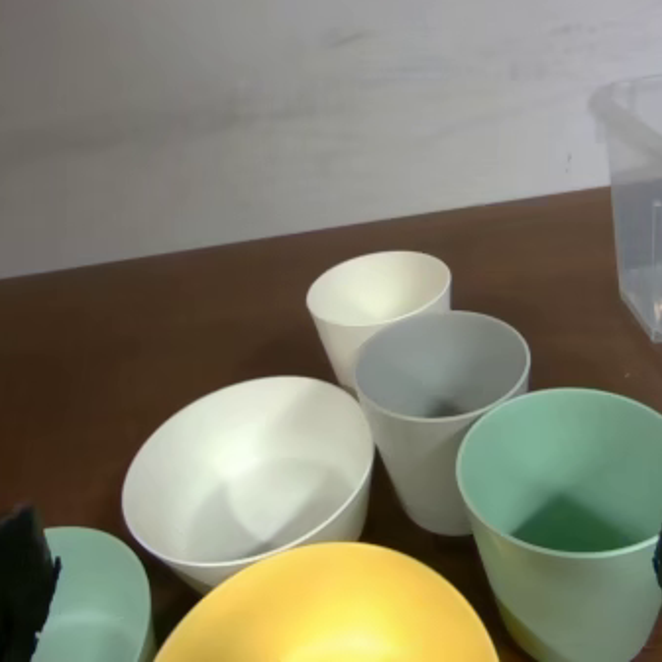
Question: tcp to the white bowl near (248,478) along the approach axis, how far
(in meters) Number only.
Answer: 0.203

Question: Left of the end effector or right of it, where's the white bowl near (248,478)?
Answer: left

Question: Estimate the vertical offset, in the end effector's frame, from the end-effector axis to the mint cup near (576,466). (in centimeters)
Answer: down: 9.6

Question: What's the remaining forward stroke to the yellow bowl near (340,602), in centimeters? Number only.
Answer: 9.9

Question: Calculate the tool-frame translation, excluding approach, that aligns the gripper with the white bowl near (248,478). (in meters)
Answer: left: 0.062, then down: 0.165

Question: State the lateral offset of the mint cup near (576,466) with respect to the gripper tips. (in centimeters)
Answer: right: 8.6

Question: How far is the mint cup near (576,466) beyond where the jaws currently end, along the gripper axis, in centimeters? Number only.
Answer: 13.1

